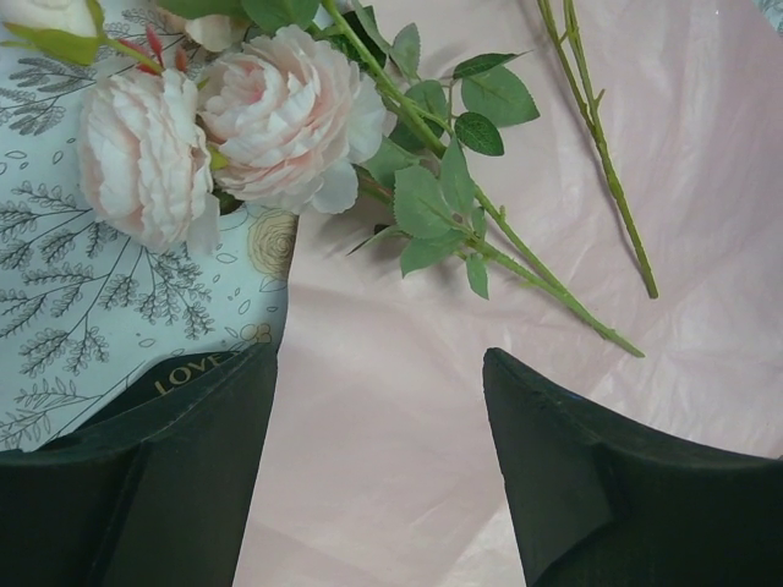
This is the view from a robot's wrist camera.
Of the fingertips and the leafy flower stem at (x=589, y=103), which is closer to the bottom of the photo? the fingertips
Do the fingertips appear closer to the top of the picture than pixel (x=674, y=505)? yes
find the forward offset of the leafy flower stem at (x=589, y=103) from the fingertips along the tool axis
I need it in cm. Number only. 22.5
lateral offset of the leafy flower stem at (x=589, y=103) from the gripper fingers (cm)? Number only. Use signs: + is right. 14.0
